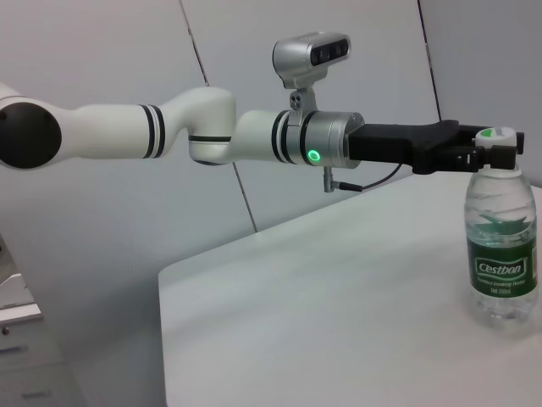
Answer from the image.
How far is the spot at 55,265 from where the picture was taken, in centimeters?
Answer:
87.2 cm or so.
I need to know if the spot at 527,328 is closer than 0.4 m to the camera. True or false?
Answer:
false
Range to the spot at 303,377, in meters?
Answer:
Around 0.520 m.
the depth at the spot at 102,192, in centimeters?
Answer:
Roughly 85.8 cm.
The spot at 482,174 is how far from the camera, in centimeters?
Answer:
Looks like 46.9 cm.
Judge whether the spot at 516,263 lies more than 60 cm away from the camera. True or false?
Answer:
false
